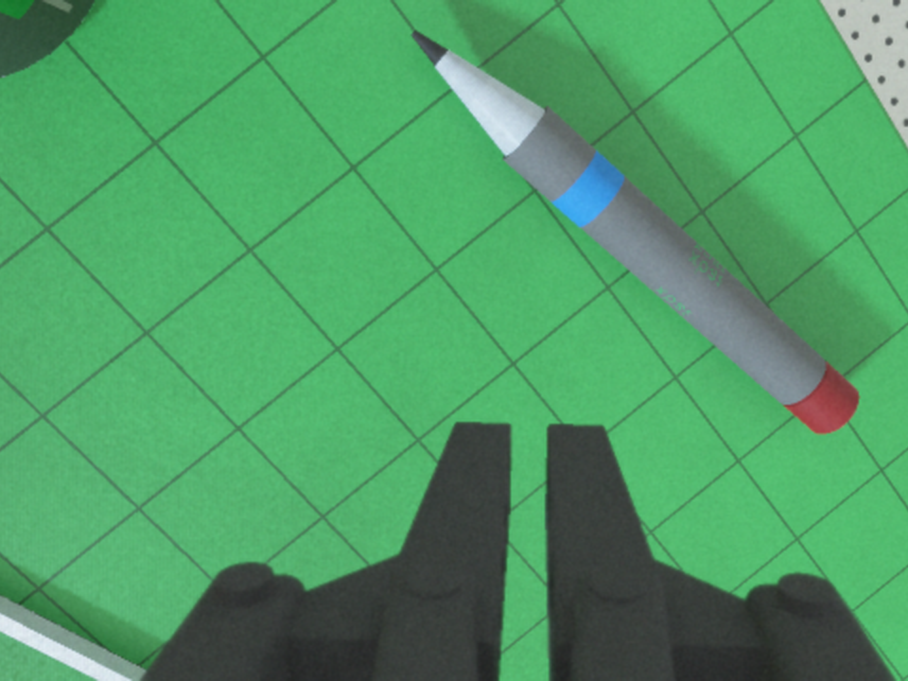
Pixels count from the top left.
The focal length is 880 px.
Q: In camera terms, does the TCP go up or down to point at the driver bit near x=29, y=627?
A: down
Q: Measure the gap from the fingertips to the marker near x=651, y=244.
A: 3.5 inches
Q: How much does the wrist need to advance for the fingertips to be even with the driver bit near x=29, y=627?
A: 2.5 inches
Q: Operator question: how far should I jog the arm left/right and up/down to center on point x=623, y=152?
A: 0.8 inches to the right, then 1.5 inches up
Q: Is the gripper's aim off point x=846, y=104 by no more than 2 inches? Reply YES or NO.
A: NO
